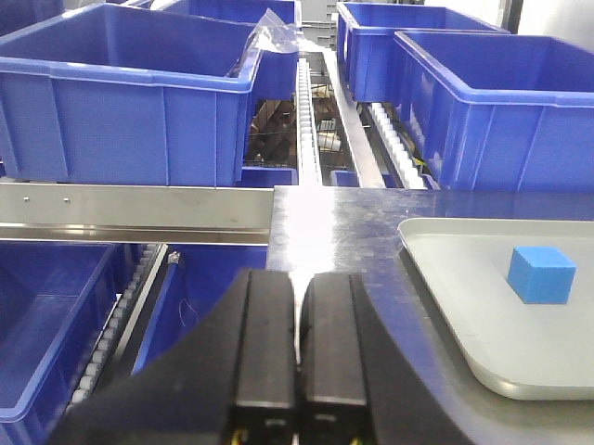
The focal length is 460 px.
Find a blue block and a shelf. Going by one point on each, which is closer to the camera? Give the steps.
Blue block: at (542, 273), depth ~ 36.7 cm
Shelf: at (139, 211), depth ~ 65.0 cm
Compare the depths: 36.7 < 65.0
Answer: blue block
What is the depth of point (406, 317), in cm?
36.7
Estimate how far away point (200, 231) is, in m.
0.677
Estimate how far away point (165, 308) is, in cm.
105.9
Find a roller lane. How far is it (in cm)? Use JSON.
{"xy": [307, 112], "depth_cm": 100.3}
